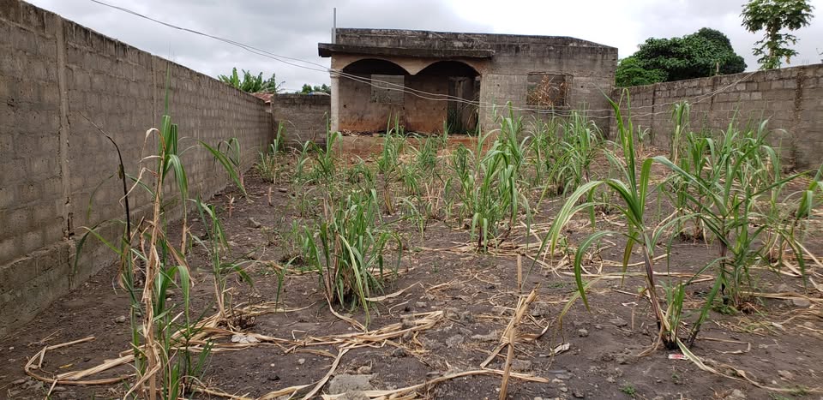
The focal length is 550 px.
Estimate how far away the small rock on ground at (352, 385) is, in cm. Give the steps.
Edges: (327, 388), (372, 387)
True span: about 14.8 cm
Span in pixels = sqrt((372 - 327)^2 + (388 - 387)^2) = 45 px
Distance = focal length * true span / span in pixels = 550 * 14.8 / 45 = 180.9 cm
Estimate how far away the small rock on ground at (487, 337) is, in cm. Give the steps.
Edges: (470, 338), (499, 335)
True span: about 11.4 cm
Span in pixels = sqrt((499 - 470)^2 + (338 - 335)^2) = 29 px
Distance = focal length * true span / span in pixels = 550 * 11.4 / 29 = 216.2 cm
